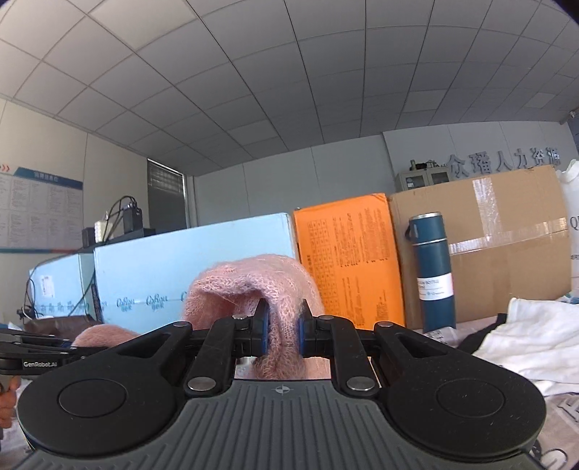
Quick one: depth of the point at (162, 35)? 1.44 meters
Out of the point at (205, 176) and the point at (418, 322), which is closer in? the point at (418, 322)
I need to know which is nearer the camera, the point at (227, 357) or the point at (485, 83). the point at (227, 357)
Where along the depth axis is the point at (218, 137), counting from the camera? 3.39 meters
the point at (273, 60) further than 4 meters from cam nope
